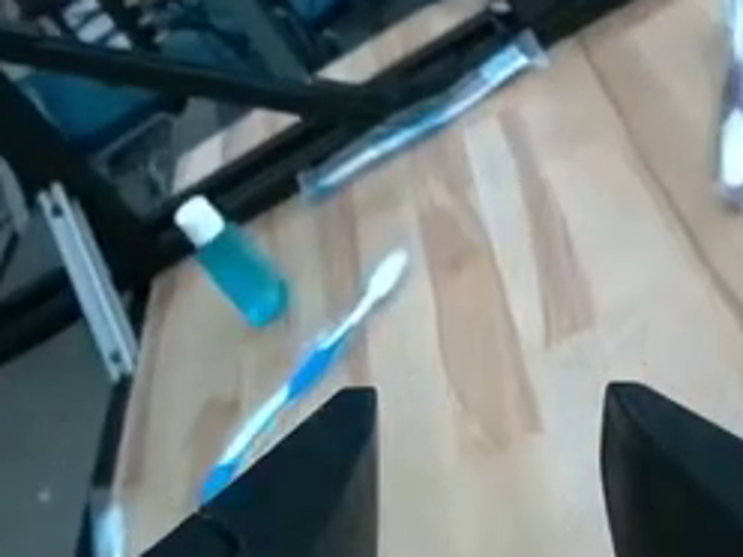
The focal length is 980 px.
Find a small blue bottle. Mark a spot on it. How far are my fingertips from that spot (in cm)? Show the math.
Where the fingertips would meet: pixel (509, 439), depth: about 10.9 cm
Small blue bottle: pixel (250, 279), depth: about 62.2 cm
Forward = object depth - fingertip depth = 62.2 - 10.9 = 51.3 cm
Right of the fingertips: about -11.5 cm
Down from the fingertips: about -1.4 cm
Total distance = sqrt(forward^2 + right^2 + down^2) = sqrt(51.3^2 + (-11.5)^2 + (-1.4)^2) = 52.6 cm
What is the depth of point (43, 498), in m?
2.277
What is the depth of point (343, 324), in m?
0.574
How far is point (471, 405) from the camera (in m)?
0.481
